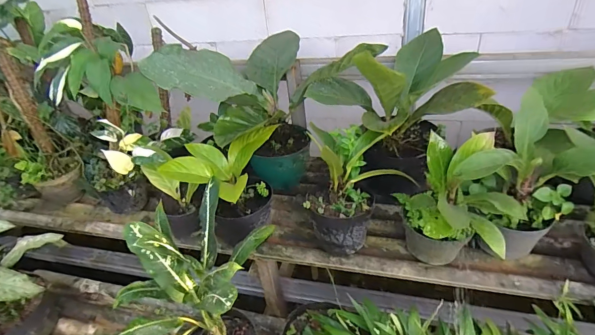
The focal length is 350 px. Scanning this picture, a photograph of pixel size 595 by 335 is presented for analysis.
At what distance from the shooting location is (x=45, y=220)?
123.7 centimetres

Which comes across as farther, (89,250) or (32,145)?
(89,250)

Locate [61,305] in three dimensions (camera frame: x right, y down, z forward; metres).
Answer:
(-0.891, 0.521, 1.330)

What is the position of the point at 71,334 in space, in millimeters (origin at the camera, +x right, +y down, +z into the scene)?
(-780, 575, 1218)

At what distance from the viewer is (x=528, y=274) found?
0.915m

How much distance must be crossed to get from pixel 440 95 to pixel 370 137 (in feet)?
0.851

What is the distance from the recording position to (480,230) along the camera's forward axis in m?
0.780

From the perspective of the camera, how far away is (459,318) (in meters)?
0.817

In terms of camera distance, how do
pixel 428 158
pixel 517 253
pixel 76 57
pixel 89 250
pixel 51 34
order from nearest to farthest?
pixel 428 158 < pixel 517 253 < pixel 76 57 < pixel 51 34 < pixel 89 250

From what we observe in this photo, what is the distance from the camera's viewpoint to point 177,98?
4.574ft

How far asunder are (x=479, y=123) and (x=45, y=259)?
2.019 metres

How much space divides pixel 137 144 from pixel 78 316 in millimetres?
745

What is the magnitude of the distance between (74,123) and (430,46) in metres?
1.285

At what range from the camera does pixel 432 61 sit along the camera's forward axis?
3.694 ft

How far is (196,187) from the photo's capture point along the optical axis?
1.081 meters

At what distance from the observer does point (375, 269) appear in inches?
37.72

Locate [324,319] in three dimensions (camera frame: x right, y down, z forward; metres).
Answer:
(0.072, 0.407, 0.953)

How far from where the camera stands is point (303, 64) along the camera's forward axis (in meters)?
1.312

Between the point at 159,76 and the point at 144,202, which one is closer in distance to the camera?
the point at 159,76

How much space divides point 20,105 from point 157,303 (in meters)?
0.800

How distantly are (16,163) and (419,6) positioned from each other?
1.664m

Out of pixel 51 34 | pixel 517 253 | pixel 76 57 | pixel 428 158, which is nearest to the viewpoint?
pixel 428 158
